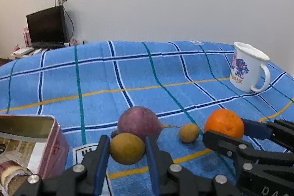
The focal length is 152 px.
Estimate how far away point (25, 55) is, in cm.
160.8
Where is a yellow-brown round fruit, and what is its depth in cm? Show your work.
Pixel: (127, 148)
Edge pixels: (126, 165), (128, 132)
Size in pixels = √((128 - 126)² + (165 - 132)²) = 33 px
True size ≈ 2.5 cm
Distance = focal length · true size / size in pixels = 152 · 2.5 / 33 = 11.5 cm
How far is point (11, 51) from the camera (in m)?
2.438
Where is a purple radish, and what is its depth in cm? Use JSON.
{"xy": [138, 122], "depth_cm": 15.3}
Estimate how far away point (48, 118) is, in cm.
15.6
